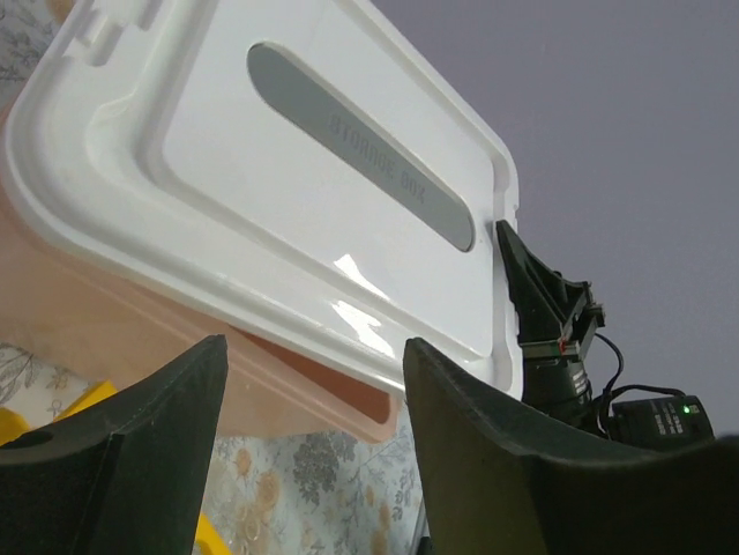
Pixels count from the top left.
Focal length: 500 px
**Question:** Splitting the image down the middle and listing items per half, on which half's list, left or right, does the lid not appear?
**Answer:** right

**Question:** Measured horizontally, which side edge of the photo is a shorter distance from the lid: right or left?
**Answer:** left

